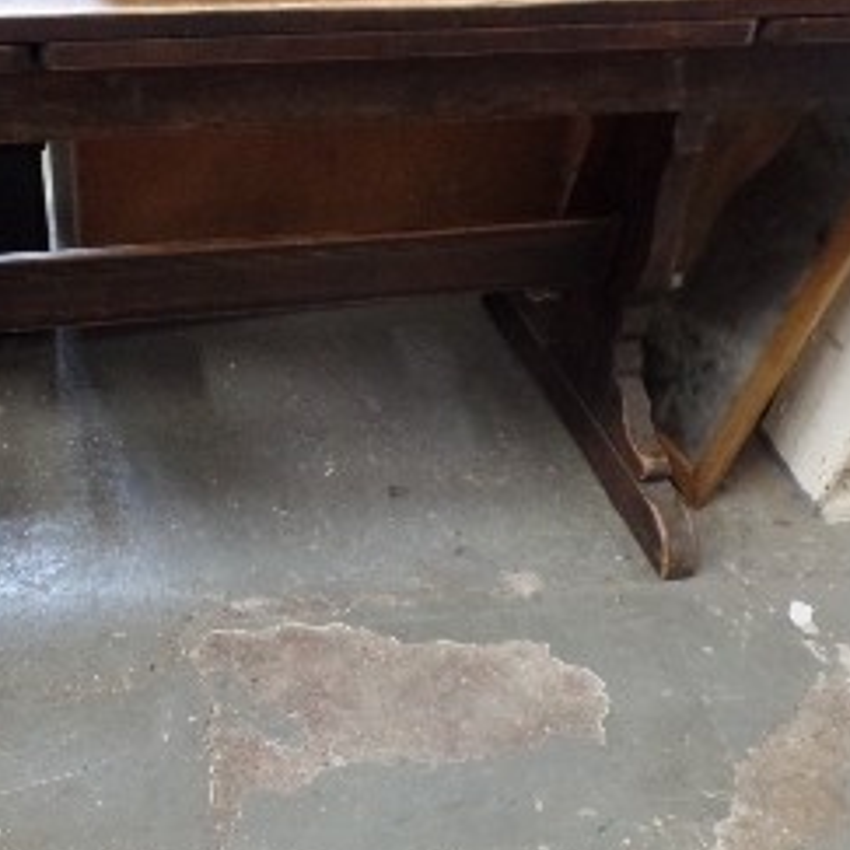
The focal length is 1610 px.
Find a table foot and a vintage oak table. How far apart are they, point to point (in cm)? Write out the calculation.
Table foot: at (610, 431), depth ≈ 164.9 cm
Vintage oak table: at (257, 54), depth ≈ 113.7 cm
Offset across the image ≈ 45.7 cm
Depth offset = 164.9 - 113.7 = 51.2 cm
Straight-line distance = sqrt(offset across the image^2 + depth offset^2) = sqrt(45.7^2 + 51.2^2) = 68.6 cm
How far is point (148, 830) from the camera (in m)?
1.337
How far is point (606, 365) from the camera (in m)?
1.656
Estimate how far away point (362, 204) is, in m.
1.873
